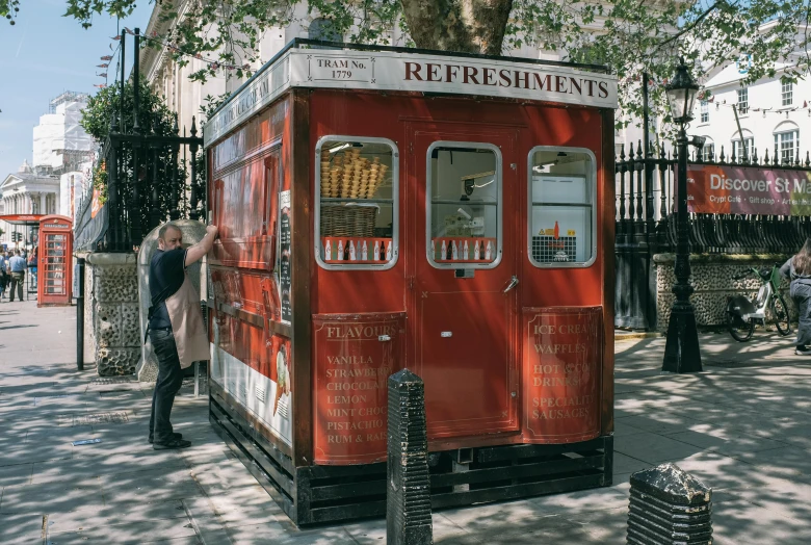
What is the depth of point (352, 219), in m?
5.203
